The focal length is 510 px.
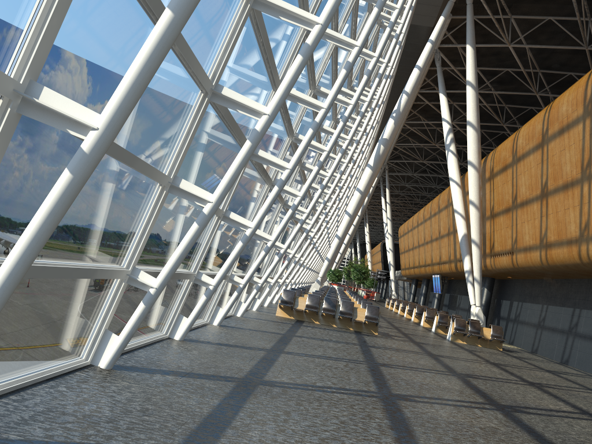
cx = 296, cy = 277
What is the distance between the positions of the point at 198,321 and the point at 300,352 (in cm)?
235

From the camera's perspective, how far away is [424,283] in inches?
1747

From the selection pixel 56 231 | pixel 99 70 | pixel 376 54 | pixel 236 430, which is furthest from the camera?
pixel 376 54

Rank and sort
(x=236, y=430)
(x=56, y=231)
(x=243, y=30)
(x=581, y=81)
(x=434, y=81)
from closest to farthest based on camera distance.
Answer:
1. (x=56, y=231)
2. (x=236, y=430)
3. (x=243, y=30)
4. (x=581, y=81)
5. (x=434, y=81)

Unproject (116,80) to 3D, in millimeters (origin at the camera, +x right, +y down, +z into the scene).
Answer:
(-1386, -1523, 3935)

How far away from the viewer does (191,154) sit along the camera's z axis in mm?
6057

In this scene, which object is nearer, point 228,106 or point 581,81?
point 228,106

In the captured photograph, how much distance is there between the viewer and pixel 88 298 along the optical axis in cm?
515

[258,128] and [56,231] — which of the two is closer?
[56,231]

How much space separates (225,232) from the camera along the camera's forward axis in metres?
9.33

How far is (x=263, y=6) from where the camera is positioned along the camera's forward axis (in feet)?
18.4

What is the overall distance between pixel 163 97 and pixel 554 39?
3234cm

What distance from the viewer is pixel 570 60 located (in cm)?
3227

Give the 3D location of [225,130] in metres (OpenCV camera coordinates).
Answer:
(-0.95, -1.98, 6.86)

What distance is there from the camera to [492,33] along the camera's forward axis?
29725 mm

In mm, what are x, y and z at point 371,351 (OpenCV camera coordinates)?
(1694, 1671, 11443)

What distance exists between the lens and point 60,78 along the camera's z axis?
3.33 meters

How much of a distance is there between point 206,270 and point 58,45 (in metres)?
6.16

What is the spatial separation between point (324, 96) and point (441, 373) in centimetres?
626

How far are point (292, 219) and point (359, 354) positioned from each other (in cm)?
782

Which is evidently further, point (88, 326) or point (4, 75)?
point (88, 326)

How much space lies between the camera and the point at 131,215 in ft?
17.2

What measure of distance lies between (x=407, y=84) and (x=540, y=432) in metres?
18.4
